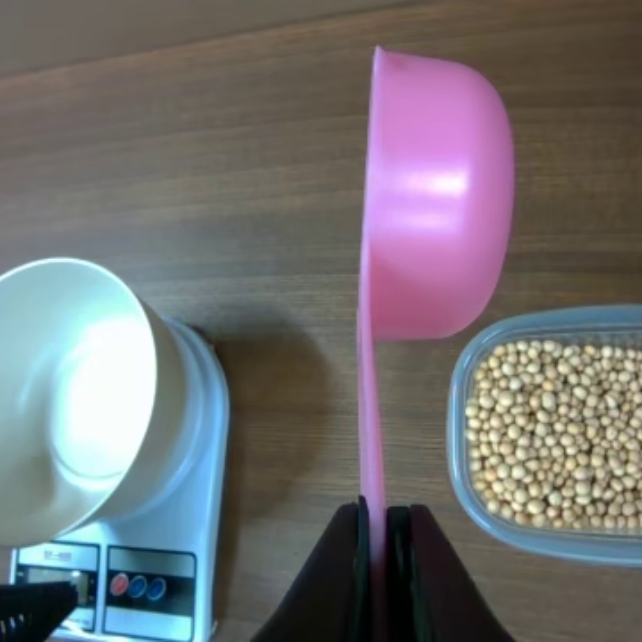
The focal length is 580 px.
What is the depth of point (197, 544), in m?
0.364
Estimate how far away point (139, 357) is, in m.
0.390
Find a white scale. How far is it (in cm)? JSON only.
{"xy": [136, 560], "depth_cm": 37.2}
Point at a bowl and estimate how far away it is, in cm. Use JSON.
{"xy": [625, 327], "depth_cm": 29.0}
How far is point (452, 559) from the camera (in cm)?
7.3
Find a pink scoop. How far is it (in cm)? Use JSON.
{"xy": [441, 159], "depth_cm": 11.4}
